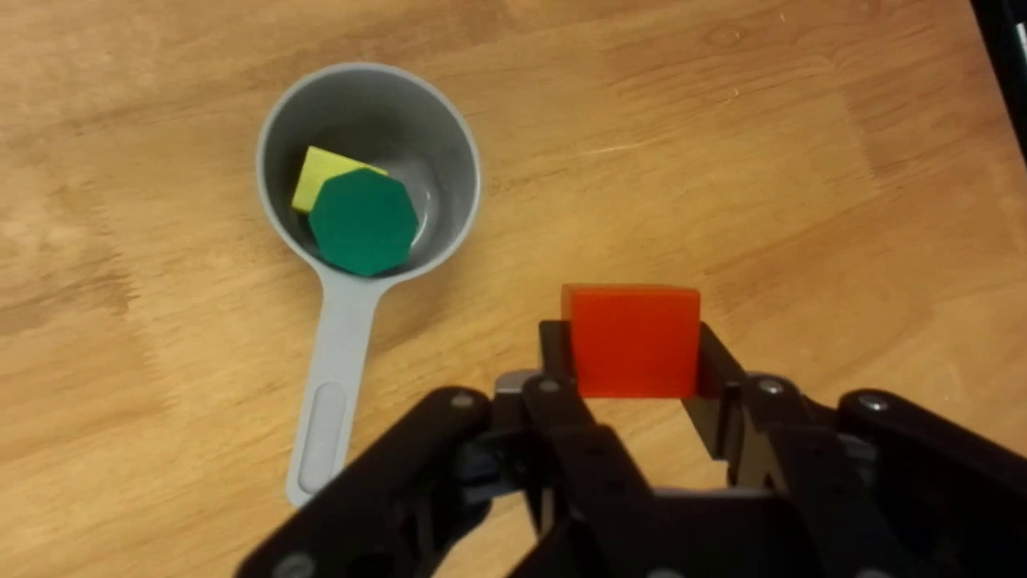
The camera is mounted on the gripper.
Q1. Someone behind the camera has a finger on the orange block located at (632, 319). Should I tell them to slide it right or left to reach the cup?
A1. left

Q2. If paint floods the photo upward from the bottom, does the cup stay clear of it longer than the orange block located at (632, 319)?
A2. yes

Q3. If this photo were flipped left to right, would the orange block located at (632, 319) appear to the right or left of the yellow block located at (318, 161)?
A3. left

Q4. To touch the orange block located at (632, 319), would the camera have to travel farther than the cup is from it?
A4. no

Q5. Reading the photo right to left like a line of Arabic text, do you come to the yellow block located at (318, 161) before or after the photo's centre?
A5. after

Q6. Printing this photo line by line beginning at the top, would the green block located at (362, 213) start printing earlier than the orange block located at (632, 319)?
A6. yes

